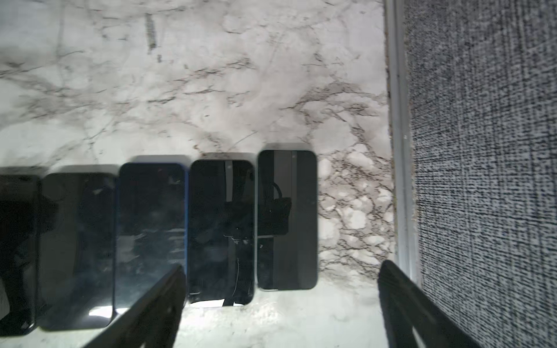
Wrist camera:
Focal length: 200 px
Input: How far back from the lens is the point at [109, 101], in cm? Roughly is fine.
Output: 22 centimeters.
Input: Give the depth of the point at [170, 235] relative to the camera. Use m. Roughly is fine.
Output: 0.21 meters.
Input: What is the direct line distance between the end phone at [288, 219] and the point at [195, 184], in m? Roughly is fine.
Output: 0.11 meters.
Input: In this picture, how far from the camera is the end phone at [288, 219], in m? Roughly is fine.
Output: 0.22 meters.
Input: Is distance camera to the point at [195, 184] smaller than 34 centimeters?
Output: Yes.
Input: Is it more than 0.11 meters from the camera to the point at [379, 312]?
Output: Yes.
